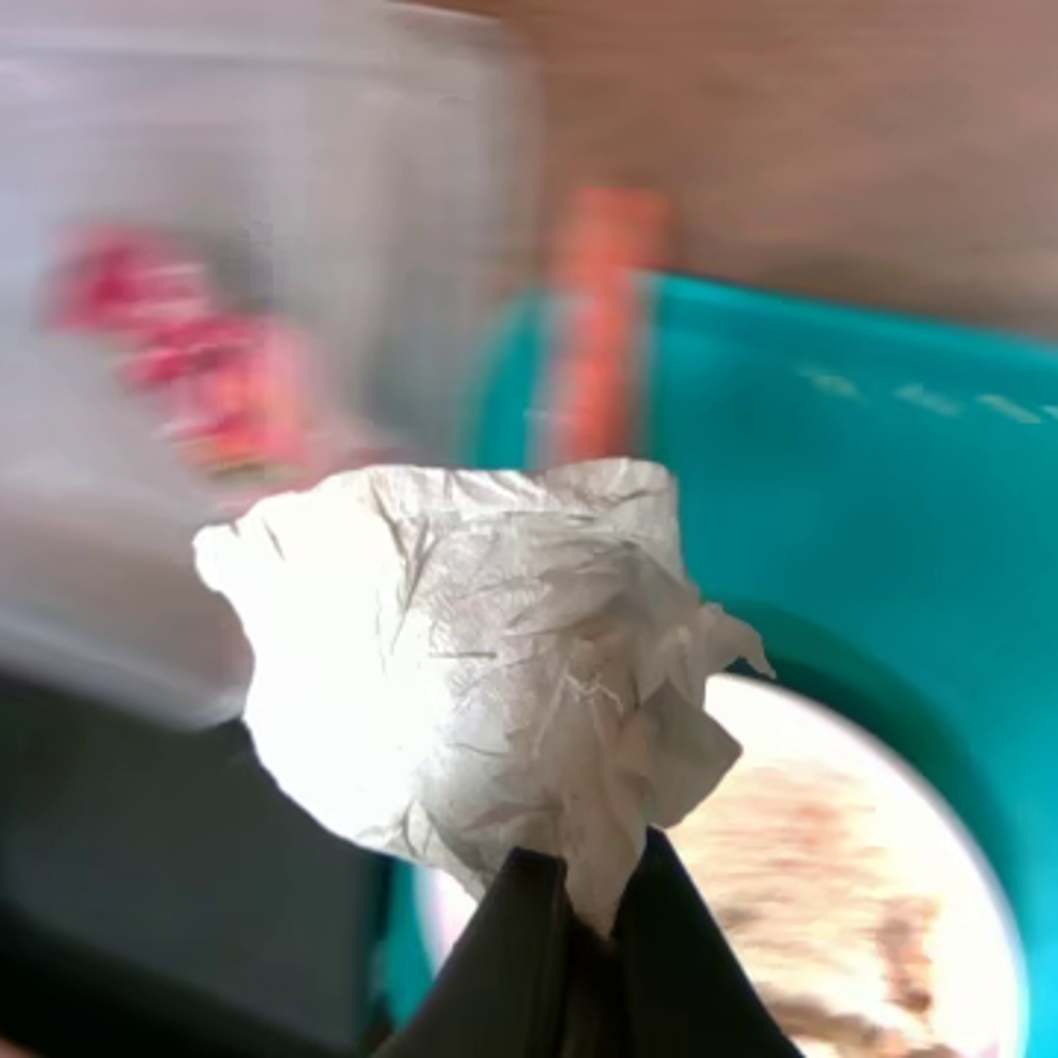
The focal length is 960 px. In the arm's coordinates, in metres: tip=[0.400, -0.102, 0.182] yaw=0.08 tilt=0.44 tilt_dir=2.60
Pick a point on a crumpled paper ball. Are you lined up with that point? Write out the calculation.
Crumpled paper ball: at (477, 677)
Spot straight below the gripper: (833, 527)
Offset right in the image ≈ -0.009 m
Offset up in the image ≈ 0.021 m, after correcting for the viewing angle (in raw pixels, the point is below the landing spot)
Image right, in the arm's axes = (cos(yaw), sin(yaw)) = (cos(0.08), sin(0.08)) = (0.997, 0.080)
Image up, in the arm's axes = (-sin(yaw), cos(yaw)) = (-0.080, 0.997)
Move = offset right × image right + offset up × image up = -0.009 × (0.997, 0.080) + 0.021 × (-0.080, 0.997) = (-0.011, 0.020) m
Goal = tip + move = (0.400, -0.102) + (-0.011, 0.020) = (0.389, -0.082) m
Distance to move = √((-0.011)² + 0.020²) = 0.023 m
Lined up (within 0.02 m)? 0.023 ≥ 0.02, so no
